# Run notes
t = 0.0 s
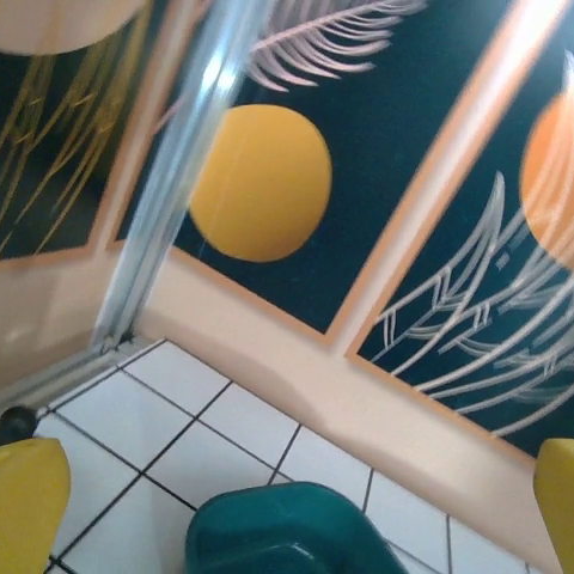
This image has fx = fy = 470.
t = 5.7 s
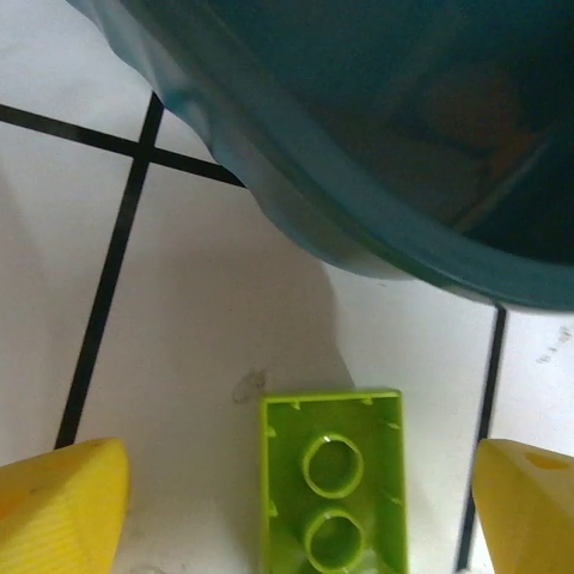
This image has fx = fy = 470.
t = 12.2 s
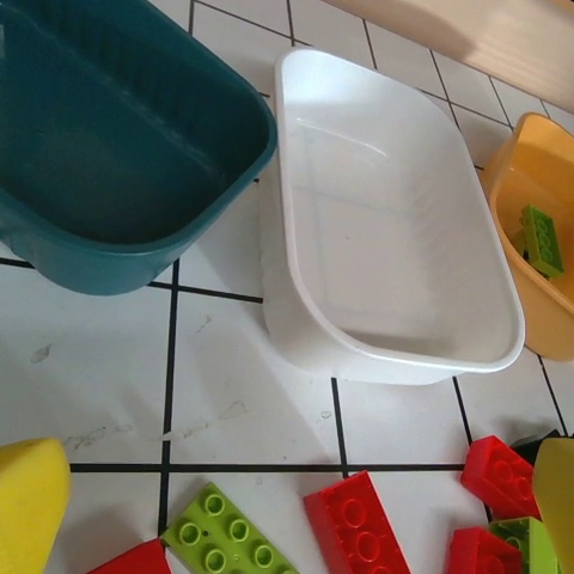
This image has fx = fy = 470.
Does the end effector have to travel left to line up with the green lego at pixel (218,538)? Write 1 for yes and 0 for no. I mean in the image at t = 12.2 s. 1
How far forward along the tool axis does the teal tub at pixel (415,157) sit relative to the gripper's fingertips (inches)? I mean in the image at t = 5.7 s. 2.2
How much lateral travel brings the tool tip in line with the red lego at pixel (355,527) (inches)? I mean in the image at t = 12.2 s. right: 1.1
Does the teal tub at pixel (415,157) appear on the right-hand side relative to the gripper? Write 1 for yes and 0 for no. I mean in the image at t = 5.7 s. 1
